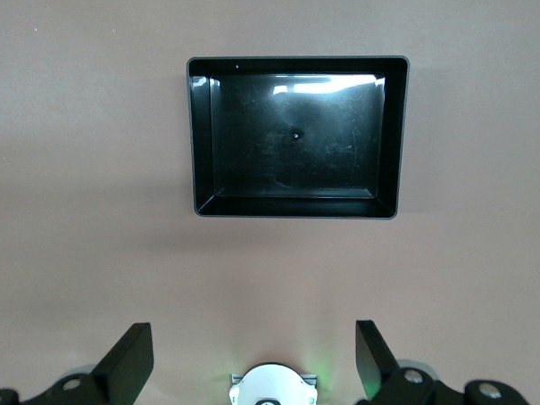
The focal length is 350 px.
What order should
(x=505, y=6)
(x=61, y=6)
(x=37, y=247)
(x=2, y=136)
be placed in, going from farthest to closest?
(x=37, y=247) → (x=2, y=136) → (x=61, y=6) → (x=505, y=6)

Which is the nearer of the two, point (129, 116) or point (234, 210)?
point (234, 210)

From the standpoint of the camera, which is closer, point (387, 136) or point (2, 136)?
point (387, 136)

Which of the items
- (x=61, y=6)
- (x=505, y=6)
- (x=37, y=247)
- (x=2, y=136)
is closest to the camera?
(x=505, y=6)

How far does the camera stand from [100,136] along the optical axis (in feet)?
2.10

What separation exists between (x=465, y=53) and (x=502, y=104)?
0.356 ft

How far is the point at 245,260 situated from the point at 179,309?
0.18m

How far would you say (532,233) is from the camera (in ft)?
2.03

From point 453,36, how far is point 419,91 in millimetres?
99

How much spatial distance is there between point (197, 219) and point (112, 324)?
0.31 metres

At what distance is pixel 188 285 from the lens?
0.70 m

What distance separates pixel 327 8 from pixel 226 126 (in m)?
0.26

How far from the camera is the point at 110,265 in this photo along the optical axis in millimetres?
704

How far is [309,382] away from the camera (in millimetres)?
732

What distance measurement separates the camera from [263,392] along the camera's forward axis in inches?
26.65

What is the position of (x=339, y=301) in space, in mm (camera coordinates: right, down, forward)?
(138, 196, 683)

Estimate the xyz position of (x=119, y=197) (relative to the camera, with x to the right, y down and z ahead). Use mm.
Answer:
(-289, -9, 667)

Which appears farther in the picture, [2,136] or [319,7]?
[2,136]

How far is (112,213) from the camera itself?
0.68 meters

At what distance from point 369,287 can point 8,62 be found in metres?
0.78

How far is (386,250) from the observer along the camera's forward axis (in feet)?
2.13

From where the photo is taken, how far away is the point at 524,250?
24.67 inches

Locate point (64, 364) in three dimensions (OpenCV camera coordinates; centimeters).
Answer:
(-45.8, 36.2, 77.4)
